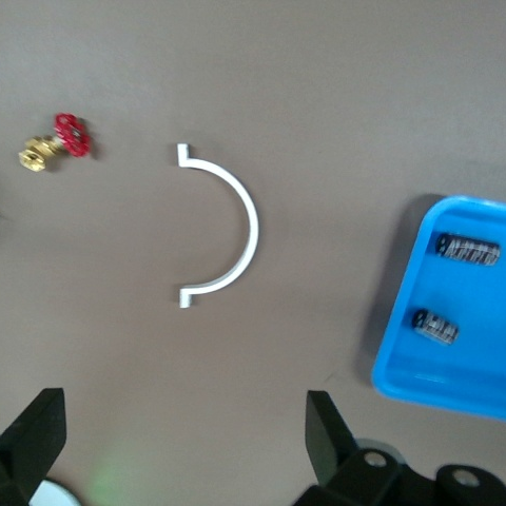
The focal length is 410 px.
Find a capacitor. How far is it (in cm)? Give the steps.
Position in the image: (469, 251)
Edges: (465, 262), (470, 237)
Size in pixels = sqrt((470 - 465)**2 + (262 - 237)**2) = 25 px
Physical size ~ 2.9 cm
Depth = focal length * physical size / size in pixels = 410 * 2.9 / 25 = 47.6 cm
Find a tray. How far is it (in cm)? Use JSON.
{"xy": [504, 390], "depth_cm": 54.4}
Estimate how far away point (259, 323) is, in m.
0.54
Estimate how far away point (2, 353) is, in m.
0.57
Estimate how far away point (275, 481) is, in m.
0.60
